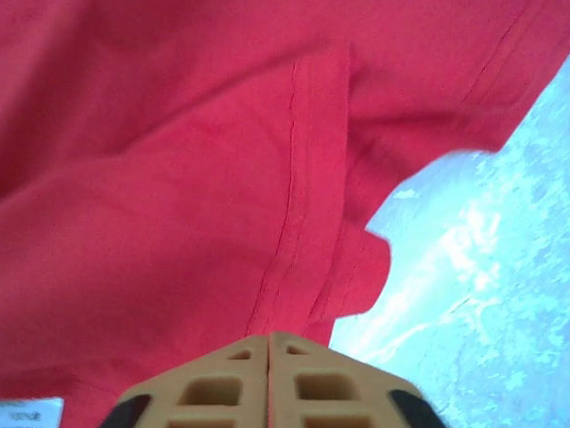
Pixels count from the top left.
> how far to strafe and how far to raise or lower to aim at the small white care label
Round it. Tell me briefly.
11 cm left and 8 cm down.
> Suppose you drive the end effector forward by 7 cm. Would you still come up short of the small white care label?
Nope
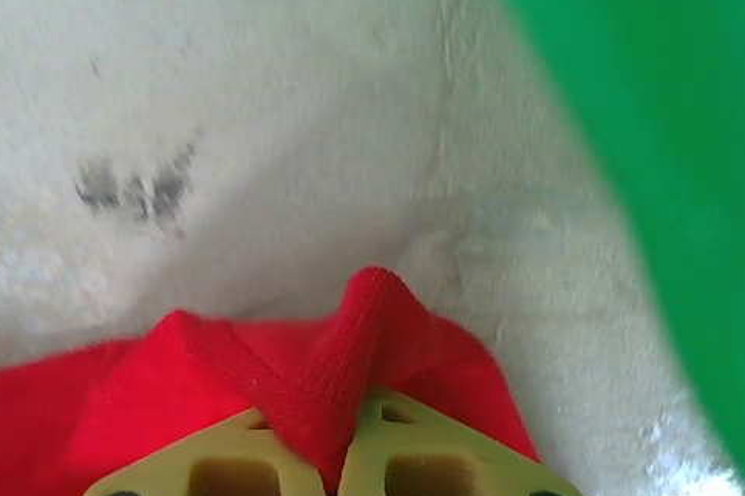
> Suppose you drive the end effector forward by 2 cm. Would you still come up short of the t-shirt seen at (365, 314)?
Nope
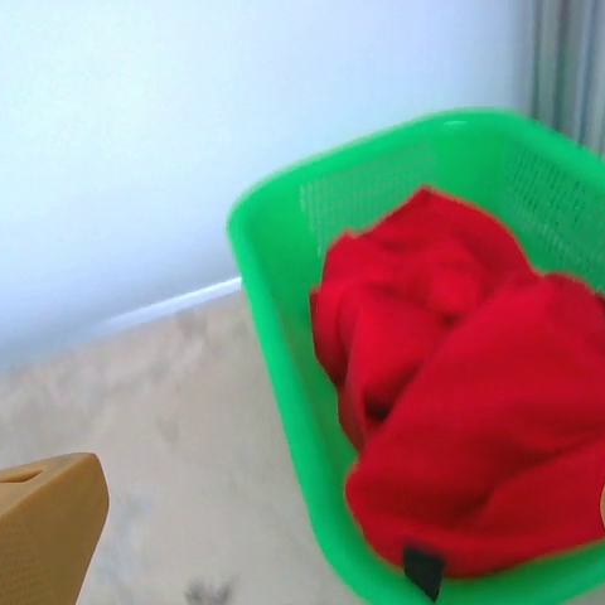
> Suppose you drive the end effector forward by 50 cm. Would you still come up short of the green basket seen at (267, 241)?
Nope
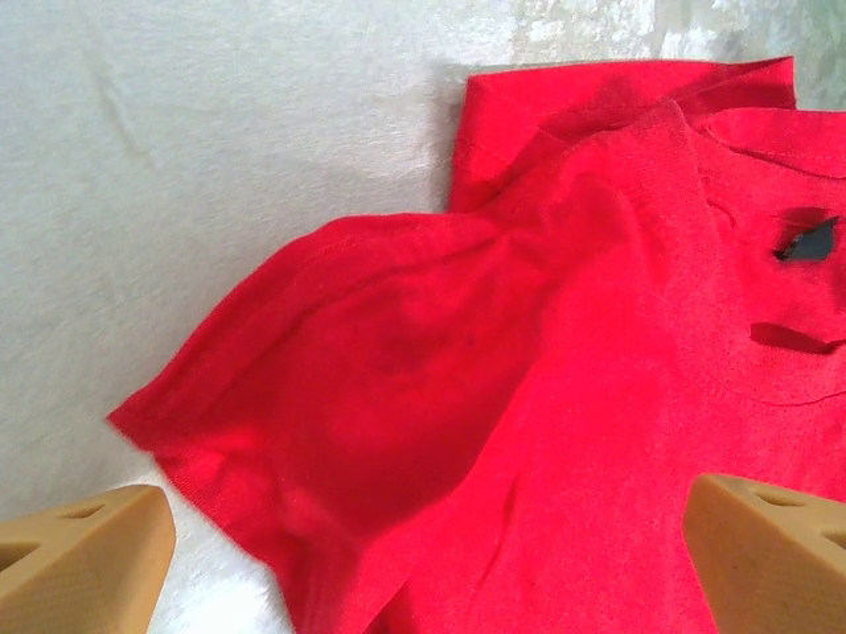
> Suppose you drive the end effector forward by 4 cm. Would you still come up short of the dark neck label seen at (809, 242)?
Yep
